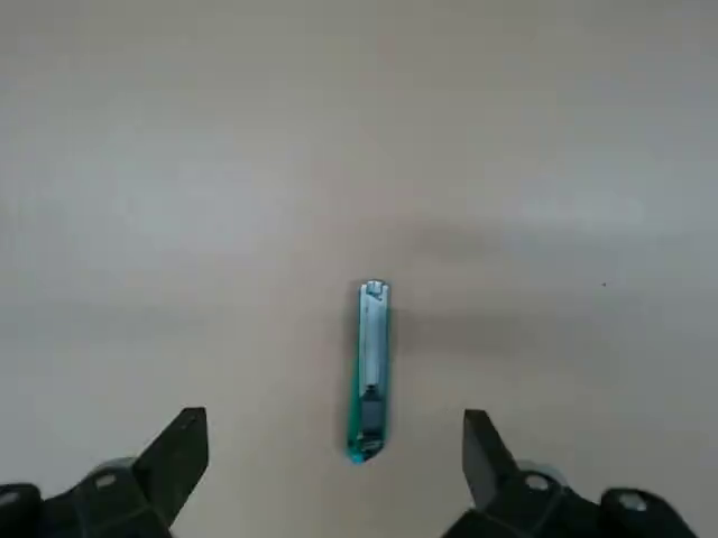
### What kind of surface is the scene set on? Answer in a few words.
A plain, pale, smooth surface

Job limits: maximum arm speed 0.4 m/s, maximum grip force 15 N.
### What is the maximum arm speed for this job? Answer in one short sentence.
The maximum arm speed is 0.4 m/s.

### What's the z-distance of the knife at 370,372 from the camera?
About 38.6 centimetres from the camera.

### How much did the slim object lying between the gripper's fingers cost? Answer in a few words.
Can't tell from the photo

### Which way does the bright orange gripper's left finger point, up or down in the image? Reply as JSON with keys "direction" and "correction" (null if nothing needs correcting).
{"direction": "up", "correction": "the gripper is black, not bright orange"}

